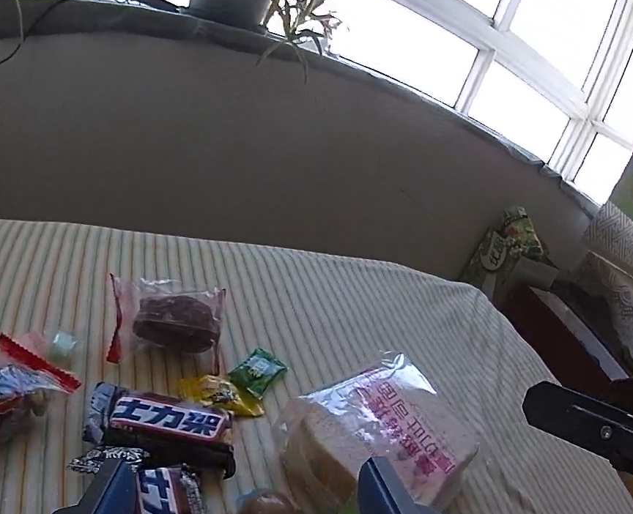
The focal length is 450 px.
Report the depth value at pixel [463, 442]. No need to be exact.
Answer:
around 24 cm
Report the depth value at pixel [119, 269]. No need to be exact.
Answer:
around 31 cm
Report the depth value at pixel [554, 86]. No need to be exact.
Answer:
around 175 cm
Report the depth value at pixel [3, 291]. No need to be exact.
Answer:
around 24 cm
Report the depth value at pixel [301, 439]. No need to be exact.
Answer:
around 20 cm
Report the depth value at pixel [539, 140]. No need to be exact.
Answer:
around 192 cm
